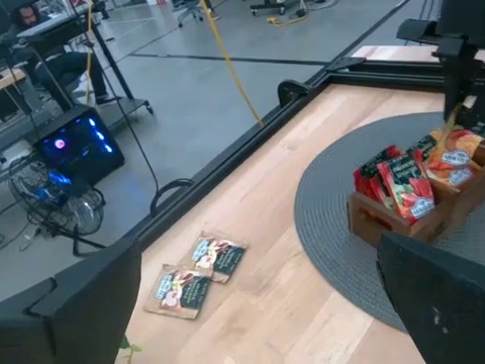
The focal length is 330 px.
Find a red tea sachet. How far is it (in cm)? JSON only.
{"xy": [401, 171], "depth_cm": 33.3}
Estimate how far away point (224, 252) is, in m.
0.424
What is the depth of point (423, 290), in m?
0.082
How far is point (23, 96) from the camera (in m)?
2.222
